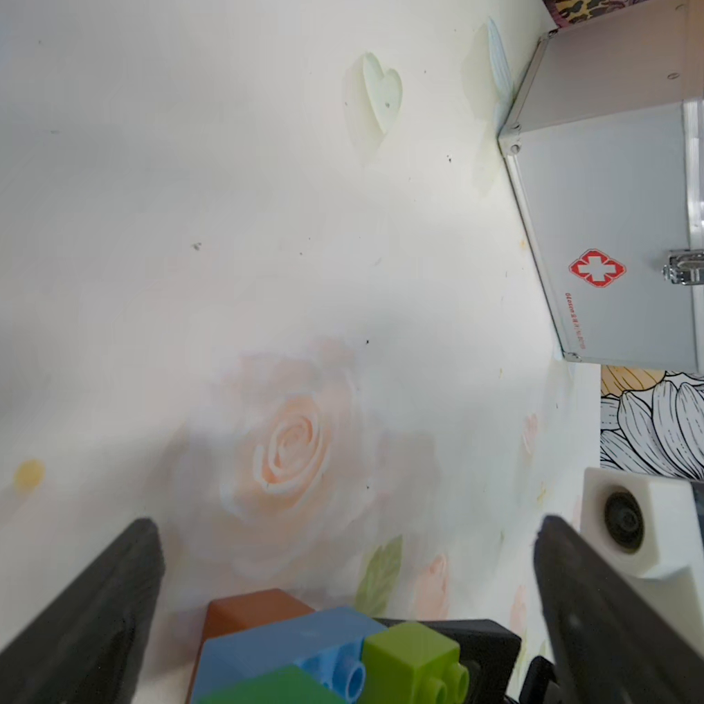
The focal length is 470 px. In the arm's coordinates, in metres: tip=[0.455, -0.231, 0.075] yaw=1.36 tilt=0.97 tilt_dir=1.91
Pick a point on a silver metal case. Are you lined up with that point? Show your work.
Silver metal case: at (655, 127)
Spot straight below the gripper: (172, 461)
Error right in the picture: about 0.268 m
Error up in the picture: about 0.134 m
Picture right, in the arm's axes = (cos(yaw), sin(yaw)) = (cos(1.36), sin(1.36)) = (0.209, 0.978)
Picture up, in the arm's axes = (-sin(yaw), cos(yaw)) = (-0.978, 0.209)
Move = error right * picture right + error up * picture up = 0.268 * (0.209, 0.978) + 0.134 * (-0.978, 0.209) = (-0.075, 0.290) m
Target = tip + move = (0.455, -0.231) + (-0.075, 0.290) = (0.380, 0.059) m
Distance to move = sqrt((-0.075)^2 + 0.290^2) = 0.300 m
Lined up (within 0.02 m)? 0.300 >= 0.02, so no
